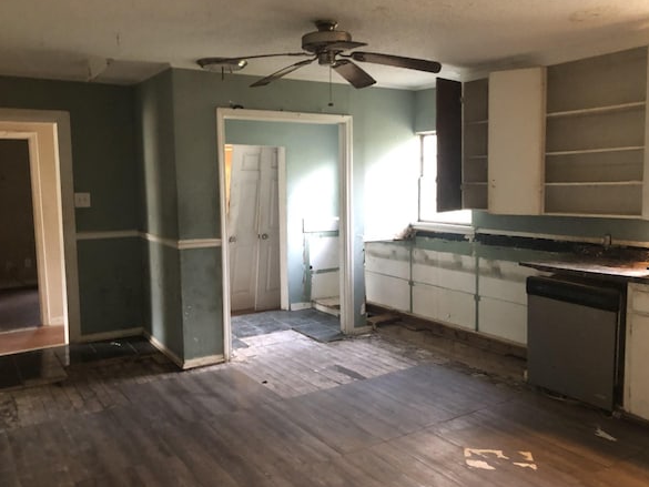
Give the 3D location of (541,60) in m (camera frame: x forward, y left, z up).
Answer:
(4.15, -1.57, 1.32)

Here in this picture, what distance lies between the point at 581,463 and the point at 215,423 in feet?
6.71

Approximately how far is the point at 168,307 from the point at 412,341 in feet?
7.07

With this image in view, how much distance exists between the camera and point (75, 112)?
4.92 meters

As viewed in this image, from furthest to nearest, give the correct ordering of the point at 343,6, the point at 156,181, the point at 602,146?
the point at 156,181
the point at 602,146
the point at 343,6

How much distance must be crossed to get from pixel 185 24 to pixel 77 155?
7.73 ft

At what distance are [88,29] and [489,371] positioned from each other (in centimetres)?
355

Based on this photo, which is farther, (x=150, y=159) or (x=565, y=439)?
(x=150, y=159)

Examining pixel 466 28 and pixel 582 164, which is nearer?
pixel 466 28

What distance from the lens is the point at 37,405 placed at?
3.78 m

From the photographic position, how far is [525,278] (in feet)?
14.9

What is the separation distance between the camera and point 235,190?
20.0 feet

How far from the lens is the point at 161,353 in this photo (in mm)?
4828

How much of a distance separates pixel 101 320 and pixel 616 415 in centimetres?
418

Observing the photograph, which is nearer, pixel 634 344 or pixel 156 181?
pixel 634 344

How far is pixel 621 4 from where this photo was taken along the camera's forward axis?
2954 mm

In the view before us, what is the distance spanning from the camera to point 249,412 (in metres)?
3.64

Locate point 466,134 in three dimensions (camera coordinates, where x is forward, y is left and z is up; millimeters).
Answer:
(4752, -1174, 899)

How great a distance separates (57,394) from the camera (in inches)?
156

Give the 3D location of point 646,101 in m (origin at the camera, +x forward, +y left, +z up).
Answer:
(3.44, -1.92, 0.85)

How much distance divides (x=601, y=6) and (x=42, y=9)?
283 centimetres

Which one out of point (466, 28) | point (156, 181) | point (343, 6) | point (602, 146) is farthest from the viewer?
point (156, 181)

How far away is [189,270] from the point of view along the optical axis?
4431 millimetres
